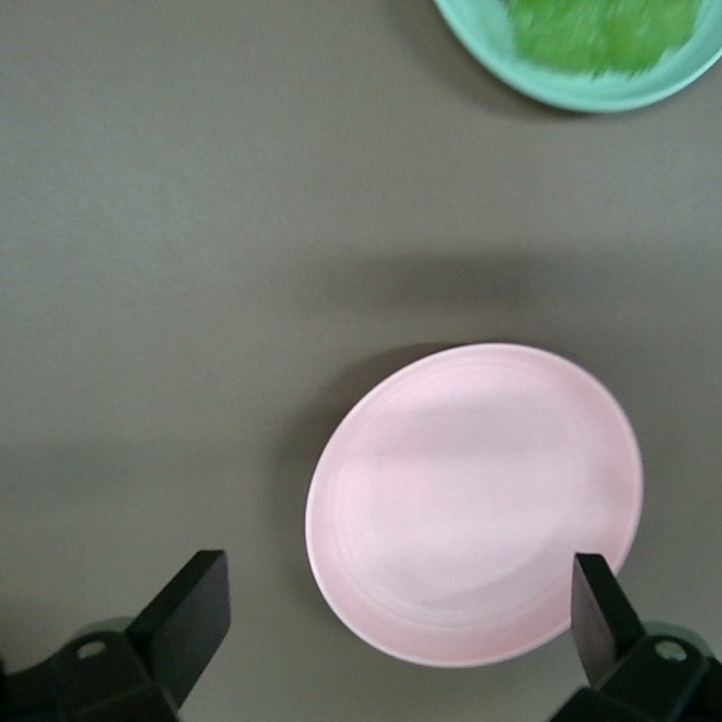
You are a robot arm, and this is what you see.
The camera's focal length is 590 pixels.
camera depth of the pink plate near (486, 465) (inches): 14
